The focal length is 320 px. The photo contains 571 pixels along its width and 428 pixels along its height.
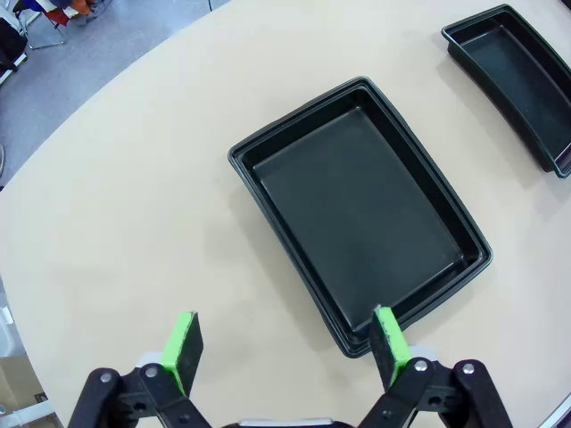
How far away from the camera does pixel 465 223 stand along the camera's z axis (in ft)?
0.74

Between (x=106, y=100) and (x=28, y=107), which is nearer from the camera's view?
(x=106, y=100)

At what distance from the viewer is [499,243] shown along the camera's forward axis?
0.24 m

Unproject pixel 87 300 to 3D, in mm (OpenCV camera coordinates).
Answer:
(-202, 85, 278)

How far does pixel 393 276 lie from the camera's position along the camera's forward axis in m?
0.25

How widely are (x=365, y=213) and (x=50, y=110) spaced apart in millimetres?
1919

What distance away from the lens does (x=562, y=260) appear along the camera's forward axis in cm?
23.0

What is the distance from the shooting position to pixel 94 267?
0.28 metres

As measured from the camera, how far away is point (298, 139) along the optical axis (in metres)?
0.28

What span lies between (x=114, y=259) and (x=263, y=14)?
0.31 m

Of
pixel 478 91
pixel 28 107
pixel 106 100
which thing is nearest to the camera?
pixel 478 91

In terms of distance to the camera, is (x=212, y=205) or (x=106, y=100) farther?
(x=106, y=100)

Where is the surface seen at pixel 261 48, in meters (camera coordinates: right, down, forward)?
(-0.025, -0.178, 0.306)

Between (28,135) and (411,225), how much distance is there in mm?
2029

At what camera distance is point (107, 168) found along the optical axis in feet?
0.99

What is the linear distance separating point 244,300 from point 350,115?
187 mm

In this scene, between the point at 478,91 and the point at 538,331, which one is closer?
the point at 538,331

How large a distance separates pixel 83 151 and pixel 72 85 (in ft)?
5.31

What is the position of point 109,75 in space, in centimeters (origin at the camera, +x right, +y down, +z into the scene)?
(-92.2, -74.7, 138.8)

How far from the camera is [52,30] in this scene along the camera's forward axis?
1.45 metres

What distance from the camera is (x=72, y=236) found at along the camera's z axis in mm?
293

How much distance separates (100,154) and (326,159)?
0.791ft

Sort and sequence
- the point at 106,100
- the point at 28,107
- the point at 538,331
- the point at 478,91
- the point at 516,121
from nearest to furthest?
the point at 538,331 < the point at 516,121 < the point at 478,91 < the point at 106,100 < the point at 28,107
